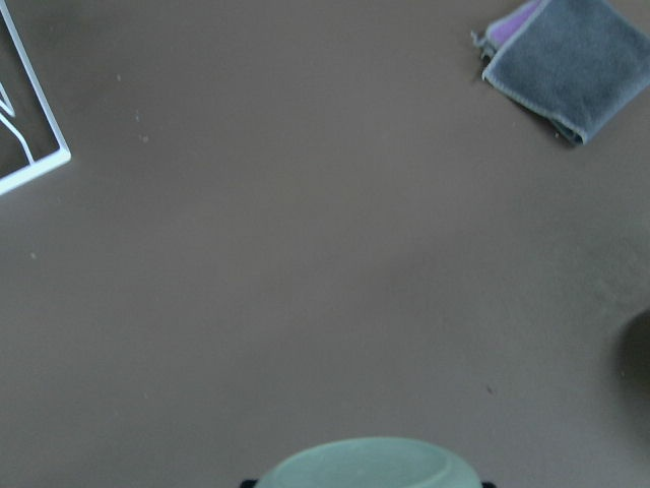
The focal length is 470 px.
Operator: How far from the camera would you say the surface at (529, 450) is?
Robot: 33.9cm
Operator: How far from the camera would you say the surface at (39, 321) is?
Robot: 35.9cm
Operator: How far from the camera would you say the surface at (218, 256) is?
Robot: 37.4cm
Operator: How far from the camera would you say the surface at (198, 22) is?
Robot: 42.9cm
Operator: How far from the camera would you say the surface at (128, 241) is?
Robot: 37.6cm
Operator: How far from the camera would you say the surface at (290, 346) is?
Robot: 35.7cm
